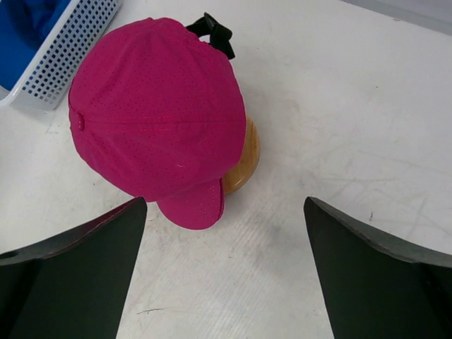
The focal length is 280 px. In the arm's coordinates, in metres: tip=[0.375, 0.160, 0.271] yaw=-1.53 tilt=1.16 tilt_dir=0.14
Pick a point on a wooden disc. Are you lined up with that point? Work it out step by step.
Wooden disc: pixel (234, 179)
Going straight down, the gripper lands at: (267, 232)
Gap right in the picture ≈ -0.043 m
Gap up in the picture ≈ 0.075 m
Picture right, in the arm's axes = (cos(yaw), sin(yaw)) = (cos(-1.53), sin(-1.53)) = (0.041, -0.999)
Picture up, in the arm's axes = (-sin(yaw), cos(yaw)) = (0.999, 0.041)
Move = gap right × picture right + gap up × picture up = -0.043 × (0.041, -0.999) + 0.075 × (0.999, 0.041) = (0.073, 0.046) m
Goal = tip + move = (0.375, 0.160) + (0.073, 0.046) = (0.448, 0.206) m
Length of the move = √(0.073² + 0.046²) = 0.086 m
Lined up (within 0.02 m)? 0.086 ≥ 0.02, so no
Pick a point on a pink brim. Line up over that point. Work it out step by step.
Pink brim: pixel (195, 208)
Going straight down, the gripper lands at: (267, 232)
Gap right in the picture ≈ -0.072 m
Gap up in the picture ≈ 0.022 m
Picture right, in the arm's axes = (cos(yaw), sin(yaw)) = (cos(-1.53), sin(-1.53)) = (0.041, -0.999)
Picture up, in the arm's axes = (-sin(yaw), cos(yaw)) = (0.999, 0.041)
Move = gap right × picture right + gap up × picture up = -0.072 × (0.041, -0.999) + 0.022 × (0.999, 0.041) = (0.019, 0.073) m
Goal = tip + move = (0.375, 0.160) + (0.019, 0.073) = (0.394, 0.233) m
Length of the move = √(0.019² + 0.073²) = 0.075 m
Lined up before the move (within 0.02 m)? 0.075 ≥ 0.02, so no
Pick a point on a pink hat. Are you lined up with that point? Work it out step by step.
Pink hat: pixel (157, 118)
Going straight down, the gripper lands at: (267, 232)
Gap right in the picture ≈ -0.061 m
Gap up in the picture ≈ 0.075 m
Picture right, in the arm's axes = (cos(yaw), sin(yaw)) = (cos(-1.53), sin(-1.53)) = (0.041, -0.999)
Picture up, in the arm's axes = (-sin(yaw), cos(yaw)) = (0.999, 0.041)
Move = gap right × picture right + gap up × picture up = -0.061 × (0.041, -0.999) + 0.075 × (0.999, 0.041) = (0.072, 0.064) m
Goal = tip + move = (0.375, 0.160) + (0.072, 0.064) = (0.447, 0.224) m
Length of the move = √(0.072² + 0.064²) = 0.096 m
Lined up (within 0.02 m)? 0.096 ≥ 0.02, so no
